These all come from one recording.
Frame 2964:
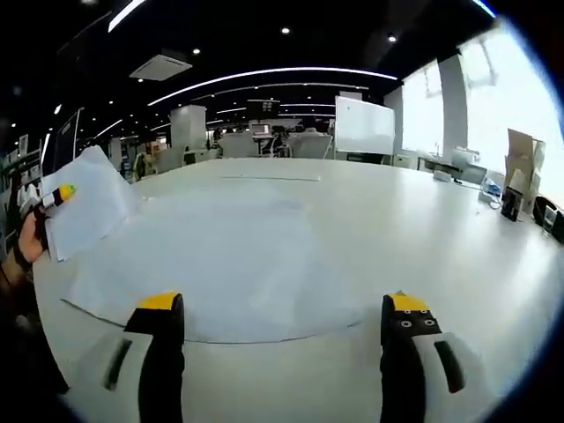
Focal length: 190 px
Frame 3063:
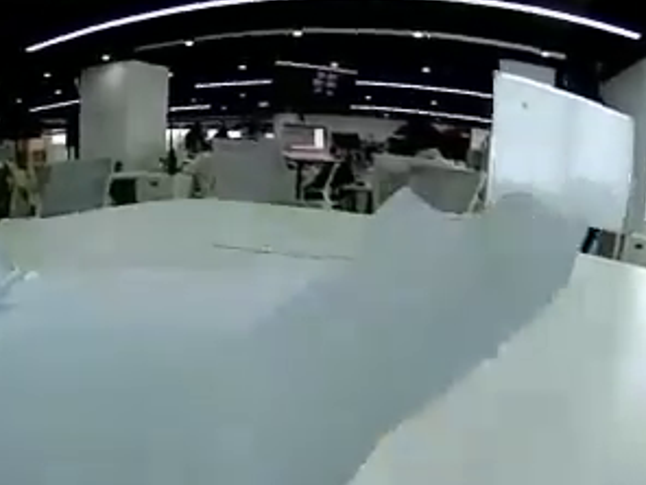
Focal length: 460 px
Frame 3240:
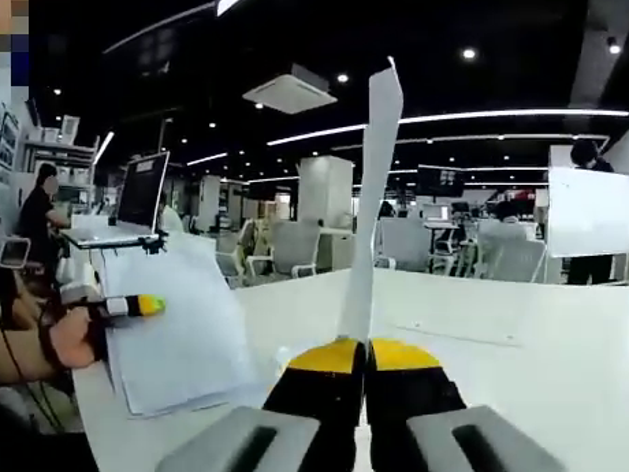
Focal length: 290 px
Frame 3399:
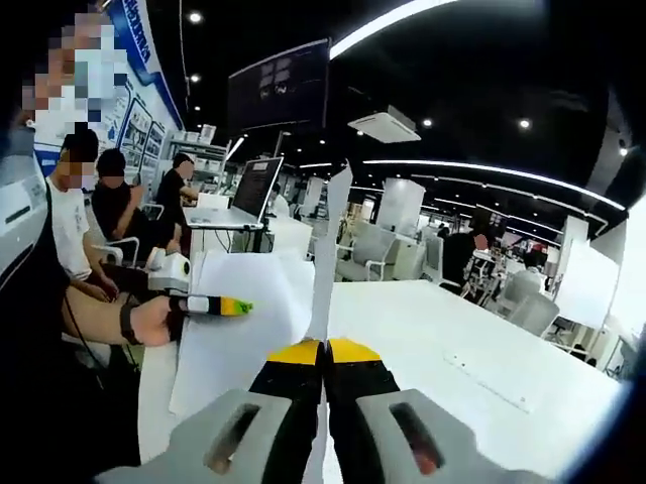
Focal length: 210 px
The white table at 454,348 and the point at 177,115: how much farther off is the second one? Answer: The depth offset of the point at 177,115 relative to the white table at 454,348 is 2.81 m.
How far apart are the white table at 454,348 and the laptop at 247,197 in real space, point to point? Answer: The distance of the white table at 454,348 from the laptop at 247,197 is about 0.88 m.
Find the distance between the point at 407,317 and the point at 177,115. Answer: Straight-line distance, the point at 407,317 to the point at 177,115: 5.37 m.
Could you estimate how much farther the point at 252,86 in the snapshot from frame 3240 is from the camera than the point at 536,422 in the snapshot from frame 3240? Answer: The additional distance from the camera to the point at 252,86 in the snapshot from frame 3240, beyond the point at 536,422 in the snapshot from frame 3240, is 3.07 m.
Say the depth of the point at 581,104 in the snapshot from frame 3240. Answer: Along the camera's viewing axis, the point at 581,104 in the snapshot from frame 3240 is 2.43 m out.
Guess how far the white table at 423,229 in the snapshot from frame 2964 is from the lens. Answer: The white table at 423,229 in the snapshot from frame 2964 is at a depth of 0.22 m.
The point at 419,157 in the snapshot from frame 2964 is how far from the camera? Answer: The scene depth at the point at 419,157 in the snapshot from frame 2964 is 2.17 m.
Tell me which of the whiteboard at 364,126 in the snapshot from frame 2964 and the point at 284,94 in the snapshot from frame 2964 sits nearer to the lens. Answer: Of the whiteboard at 364,126 in the snapshot from frame 2964 and the point at 284,94 in the snapshot from frame 2964, the lower depth value goes to the whiteboard at 364,126 in the snapshot from frame 2964.
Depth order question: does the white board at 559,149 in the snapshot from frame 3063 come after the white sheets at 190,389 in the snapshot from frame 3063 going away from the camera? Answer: yes
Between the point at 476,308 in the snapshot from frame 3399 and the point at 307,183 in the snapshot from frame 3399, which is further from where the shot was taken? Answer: Of the point at 307,183 in the snapshot from frame 3399 and the point at 476,308 in the snapshot from frame 3399, the camera is farther from the point at 307,183 in the snapshot from frame 3399.
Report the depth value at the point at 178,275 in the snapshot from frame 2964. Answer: The scene depth at the point at 178,275 in the snapshot from frame 2964 is 0.14 m.
